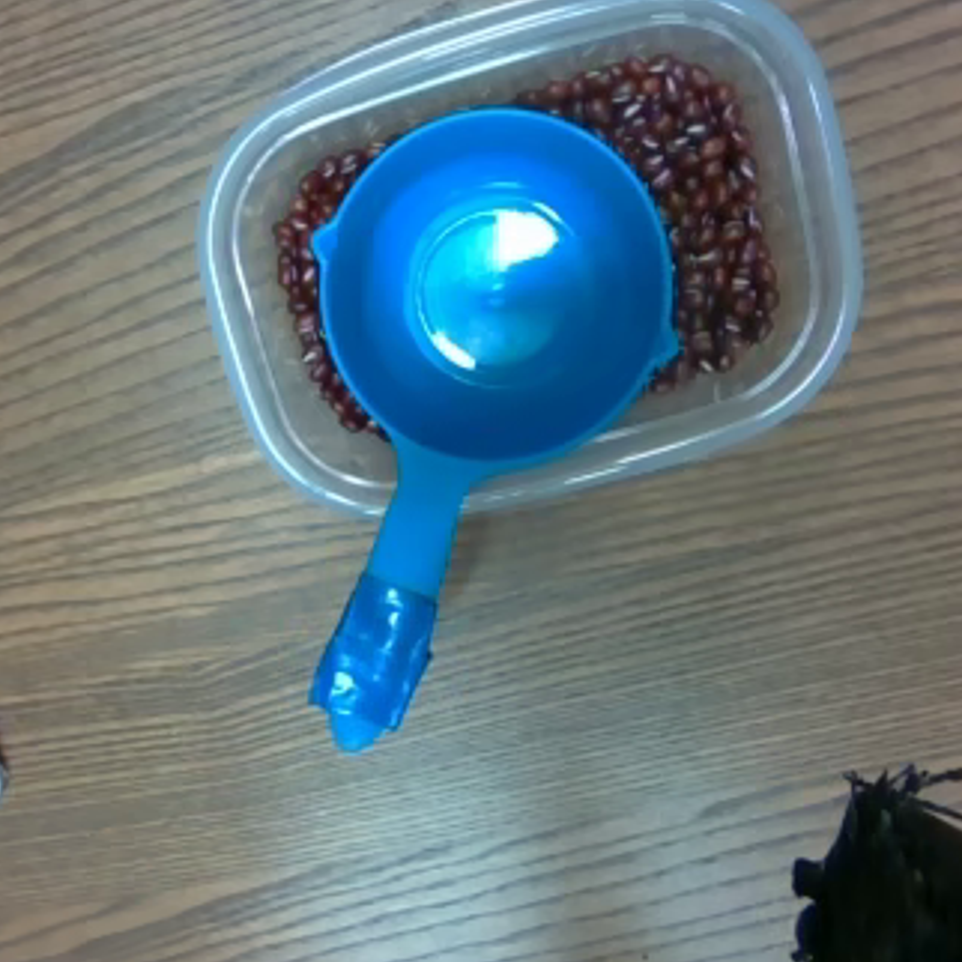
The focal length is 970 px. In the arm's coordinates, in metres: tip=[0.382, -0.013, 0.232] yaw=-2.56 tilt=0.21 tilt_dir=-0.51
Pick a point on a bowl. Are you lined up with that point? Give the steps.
Bowl: at (476, 58)
Spot straight below the gripper: (430, 472)
Gap right in the picture ~ 0.008 m
Gap up in the picture ~ 0.101 m
Picture right, in the arm's axes = (cos(yaw), sin(yaw)) = (cos(-2.56), sin(-2.56)) = (-0.836, -0.549)
Picture up, in the arm's axes = (-sin(yaw), cos(yaw)) = (0.549, -0.836)
Move = gap right * picture right + gap up * picture up = 0.008 * (-0.836, -0.549) + 0.101 * (0.549, -0.836) = (0.049, -0.089) m
Goal = tip + move = (0.382, -0.013) + (0.049, -0.089) = (0.431, -0.102) m
Distance to move = sqrt(0.049**2 + (-0.089)**2) = 0.102 m
Lined up (within 0.02 m)? 0.102 >= 0.02, so no
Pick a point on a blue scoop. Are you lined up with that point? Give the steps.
Blue scoop: at (497, 258)
Spot straight below the gripper: (430, 472)
Gap right in the picture ~ 0.016 m
Gap up in the picture ~ 0.053 m
Picture right, in the arm's axes = (cos(yaw), sin(yaw)) = (cos(-2.56), sin(-2.56)) = (-0.836, -0.549)
Picture up, in the arm's axes = (-sin(yaw), cos(yaw)) = (0.549, -0.836)
Move = gap right * picture right + gap up * picture up = 0.016 * (-0.836, -0.549) + 0.053 * (0.549, -0.836) = (0.016, -0.053) m
Goal = tip + move = (0.382, -0.013) + (0.016, -0.053) = (0.398, -0.066) m
Distance to move = sqrt(0.016**2 + (-0.053)**2) = 0.055 m
Lined up (within 0.02 m)? 0.055 >= 0.02, so no
